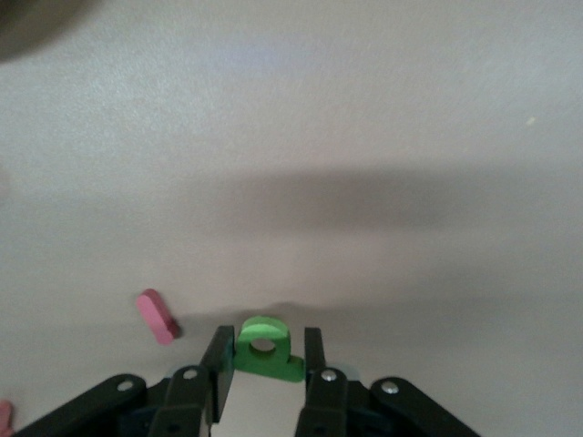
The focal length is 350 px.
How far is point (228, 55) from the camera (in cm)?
15.5
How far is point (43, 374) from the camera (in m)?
0.185
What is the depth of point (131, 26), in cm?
15.2
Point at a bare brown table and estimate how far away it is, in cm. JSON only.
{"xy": [364, 118], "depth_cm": 16.2}
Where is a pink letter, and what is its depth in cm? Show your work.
Location: (157, 316)
Edges: (143, 292), (173, 340)
Apparent size = sqrt((173 - 143)**2 + (340 - 292)**2) = 57 px
Physical size ~ 2.8 cm
Depth = focal length * physical size / apparent size = 350 * 2.8 / 57 = 17.2 cm
